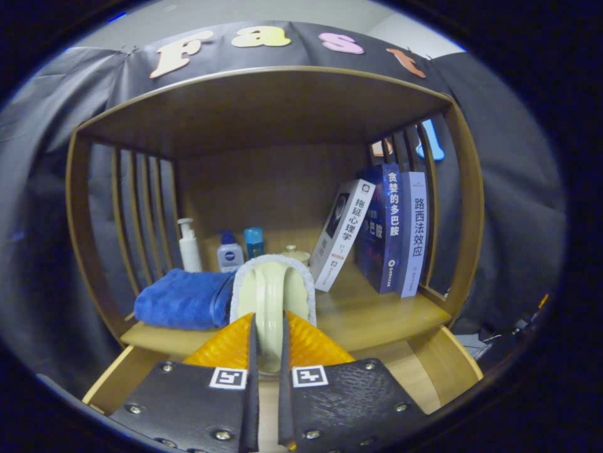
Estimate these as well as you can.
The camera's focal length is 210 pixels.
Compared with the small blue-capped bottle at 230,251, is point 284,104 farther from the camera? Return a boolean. False
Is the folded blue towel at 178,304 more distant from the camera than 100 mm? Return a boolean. True
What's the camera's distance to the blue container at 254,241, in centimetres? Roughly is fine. 44
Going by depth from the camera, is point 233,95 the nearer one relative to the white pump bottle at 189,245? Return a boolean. True
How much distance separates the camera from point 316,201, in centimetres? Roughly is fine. 54
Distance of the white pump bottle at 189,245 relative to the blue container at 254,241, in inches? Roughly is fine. 6
